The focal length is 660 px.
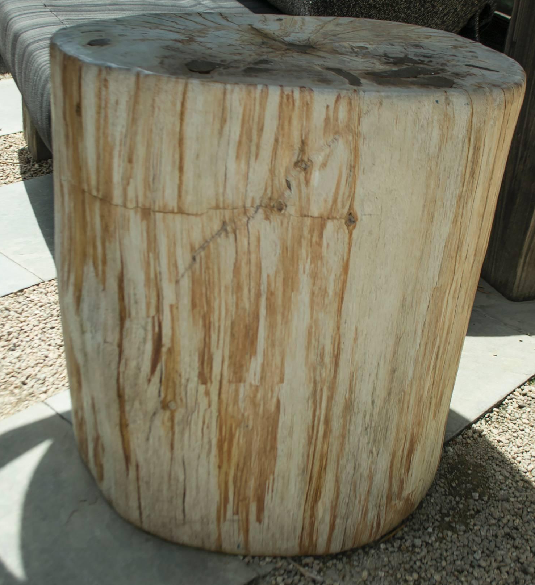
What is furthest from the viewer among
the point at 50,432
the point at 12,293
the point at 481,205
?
the point at 12,293

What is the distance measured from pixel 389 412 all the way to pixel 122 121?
0.69 metres

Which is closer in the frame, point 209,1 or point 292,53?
point 292,53

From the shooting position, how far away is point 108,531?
134 centimetres

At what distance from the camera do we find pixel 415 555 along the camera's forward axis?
1360 mm

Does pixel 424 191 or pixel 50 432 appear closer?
pixel 424 191

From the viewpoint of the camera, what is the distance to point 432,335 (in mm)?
1176

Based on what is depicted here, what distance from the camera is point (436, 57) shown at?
1.18 meters

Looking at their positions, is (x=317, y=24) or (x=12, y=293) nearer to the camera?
(x=317, y=24)

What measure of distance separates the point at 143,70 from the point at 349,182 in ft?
1.11

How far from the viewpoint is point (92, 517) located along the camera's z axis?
4.50 ft

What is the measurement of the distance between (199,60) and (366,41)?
0.41 metres

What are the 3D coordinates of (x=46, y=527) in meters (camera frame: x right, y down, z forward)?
(-0.45, 0.48, 1.34)

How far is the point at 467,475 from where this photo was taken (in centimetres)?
159

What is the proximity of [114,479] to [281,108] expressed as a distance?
2.67ft

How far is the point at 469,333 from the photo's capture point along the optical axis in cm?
215

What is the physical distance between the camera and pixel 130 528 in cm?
135

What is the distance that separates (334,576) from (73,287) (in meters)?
0.75

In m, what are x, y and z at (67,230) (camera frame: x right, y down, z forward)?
(-0.35, -0.11, 1.15)

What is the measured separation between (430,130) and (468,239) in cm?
24

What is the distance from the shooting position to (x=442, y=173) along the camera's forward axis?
3.31ft

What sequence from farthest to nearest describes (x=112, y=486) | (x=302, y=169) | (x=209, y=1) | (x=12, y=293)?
(x=209, y=1) > (x=12, y=293) > (x=112, y=486) > (x=302, y=169)

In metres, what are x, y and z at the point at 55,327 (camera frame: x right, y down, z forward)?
(-0.66, 0.11, 2.05)
